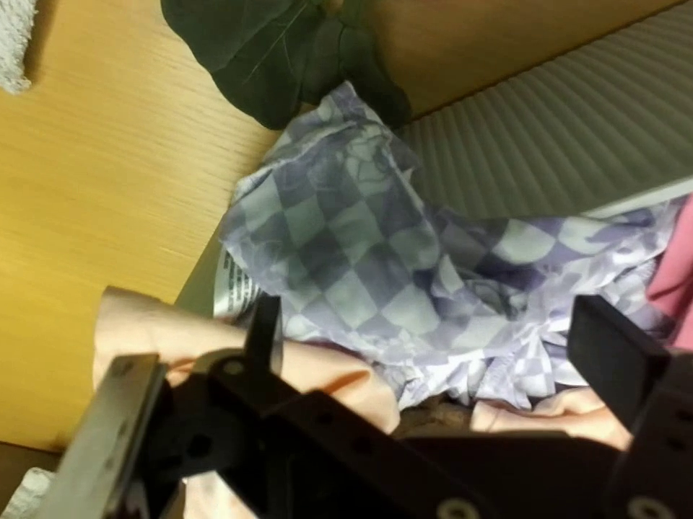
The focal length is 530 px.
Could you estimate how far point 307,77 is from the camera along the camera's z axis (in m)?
0.283

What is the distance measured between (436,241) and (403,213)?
0.044ft

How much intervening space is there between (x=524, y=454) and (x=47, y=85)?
33.7cm

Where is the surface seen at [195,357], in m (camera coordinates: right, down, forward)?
(-0.056, 0.036, 0.195)

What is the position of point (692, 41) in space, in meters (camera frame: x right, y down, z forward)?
(0.148, -0.093, 0.230)

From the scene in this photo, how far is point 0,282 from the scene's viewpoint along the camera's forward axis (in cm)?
40.4

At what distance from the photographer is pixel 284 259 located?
17.1 cm

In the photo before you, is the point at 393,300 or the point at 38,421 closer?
the point at 393,300

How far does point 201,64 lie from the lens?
27.7cm

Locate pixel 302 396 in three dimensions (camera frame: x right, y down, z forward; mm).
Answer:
(-8, 25, 95)

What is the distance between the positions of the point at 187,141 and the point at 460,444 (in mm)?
286

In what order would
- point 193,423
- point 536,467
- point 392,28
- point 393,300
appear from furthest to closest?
point 392,28, point 393,300, point 193,423, point 536,467

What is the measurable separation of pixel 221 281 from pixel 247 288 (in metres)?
0.012

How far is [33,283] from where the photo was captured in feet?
1.323

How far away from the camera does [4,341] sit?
0.441m

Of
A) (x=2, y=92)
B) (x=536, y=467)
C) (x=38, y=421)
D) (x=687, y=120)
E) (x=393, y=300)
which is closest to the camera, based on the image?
(x=536, y=467)

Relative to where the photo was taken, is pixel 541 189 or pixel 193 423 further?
pixel 541 189

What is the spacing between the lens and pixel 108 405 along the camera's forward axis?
0.097 meters

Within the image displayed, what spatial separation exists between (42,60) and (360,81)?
0.617 feet

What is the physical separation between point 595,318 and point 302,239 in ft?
0.291

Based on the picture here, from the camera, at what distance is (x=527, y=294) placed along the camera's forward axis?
6.28 inches

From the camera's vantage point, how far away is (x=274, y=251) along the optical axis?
0.173m

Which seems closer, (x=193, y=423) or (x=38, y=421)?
(x=193, y=423)
